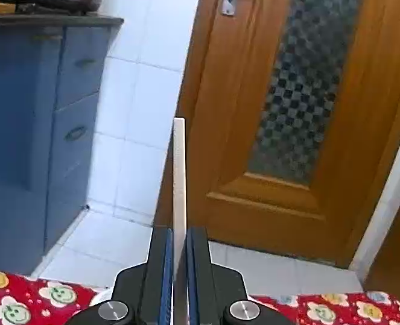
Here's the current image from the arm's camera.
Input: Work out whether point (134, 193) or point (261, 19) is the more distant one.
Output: Point (134, 193)
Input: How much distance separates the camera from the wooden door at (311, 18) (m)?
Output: 1.19 meters
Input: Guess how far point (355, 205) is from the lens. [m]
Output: 1.41 meters
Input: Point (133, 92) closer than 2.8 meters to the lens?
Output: Yep
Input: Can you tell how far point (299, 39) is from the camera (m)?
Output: 1.22 meters
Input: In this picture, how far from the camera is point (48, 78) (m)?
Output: 0.89 meters
